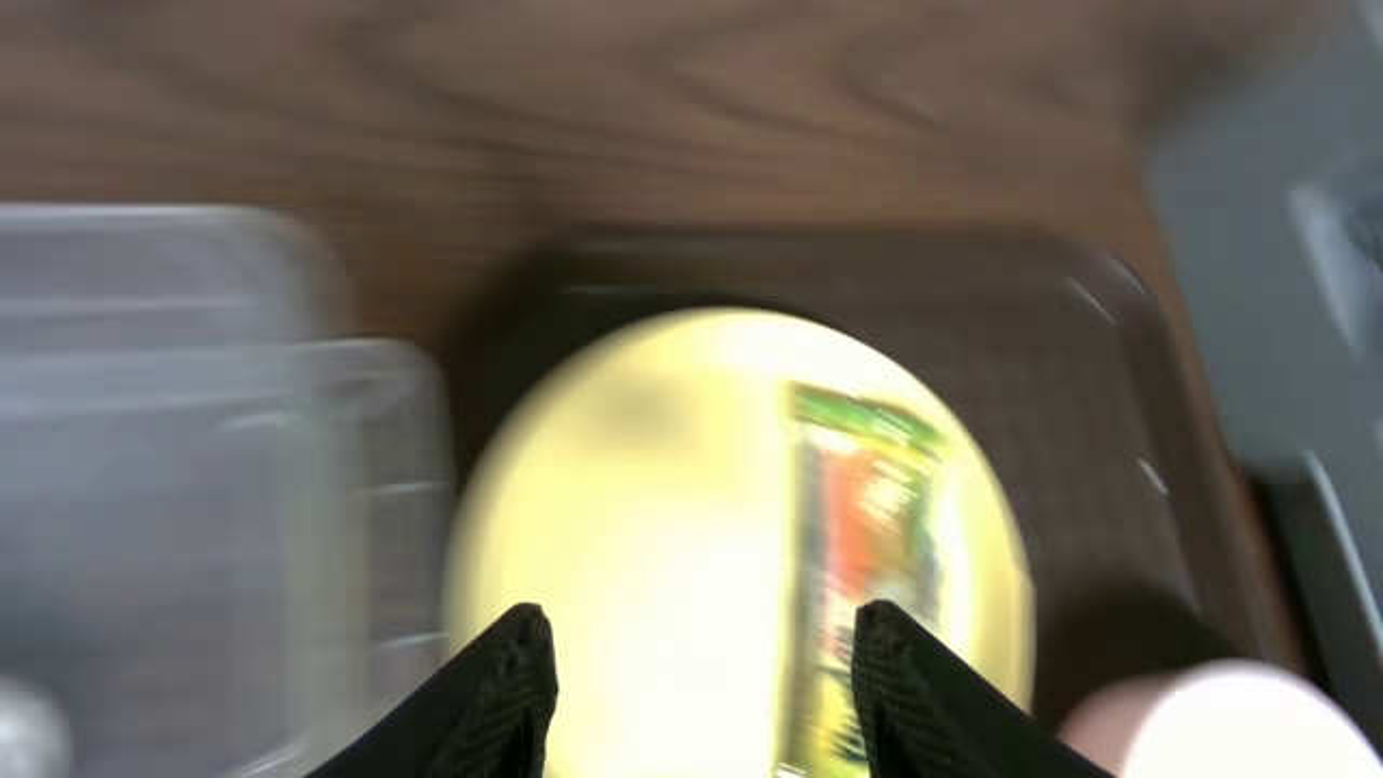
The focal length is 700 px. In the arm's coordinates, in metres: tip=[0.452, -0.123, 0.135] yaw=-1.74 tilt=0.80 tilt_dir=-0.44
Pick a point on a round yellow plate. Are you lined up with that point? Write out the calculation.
Round yellow plate: at (651, 519)
Going straight down, the gripper lands at: (576, 622)
Offset right in the image ≈ 0.023 m
Offset up in the image ≈ 0.033 m
Image right, in the arm's axes = (cos(yaw), sin(yaw)) = (cos(-1.74), sin(-1.74)) = (-0.168, -0.986)
Image up, in the arm's axes = (-sin(yaw), cos(yaw)) = (0.986, -0.168)
Move = offset right * image right + offset up * image up = 0.023 * (-0.168, -0.986) + 0.033 * (0.986, -0.168) = (0.029, -0.028) m
Target = tip + move = (0.452, -0.123) + (0.029, -0.028) = (0.481, -0.151) m
Distance to move = sqrt(0.029^2 + (-0.028)^2) = 0.040 m
Lined up (within 0.02 m)? 0.040 >= 0.02, so no
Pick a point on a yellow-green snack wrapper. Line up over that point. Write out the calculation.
Yellow-green snack wrapper: at (854, 543)
Going straight down, the gripper lands at: (576, 622)
Offset right in the image ≈ 0.091 m
Offset up in the image ≈ 0.027 m
Image right, in the arm's axes = (cos(yaw), sin(yaw)) = (cos(-1.74), sin(-1.74)) = (-0.168, -0.986)
Image up, in the arm's axes = (-sin(yaw), cos(yaw)) = (0.986, -0.168)
Move = offset right * image right + offset up * image up = 0.091 * (-0.168, -0.986) + 0.027 * (0.986, -0.168) = (0.011, -0.094) m
Target = tip + move = (0.452, -0.123) + (0.011, -0.094) = (0.463, -0.217) m
Distance to move = sqrt(0.011^2 + (-0.094)^2) = 0.095 m
Lined up already (within 0.02 m)? 0.095 >= 0.02, so no
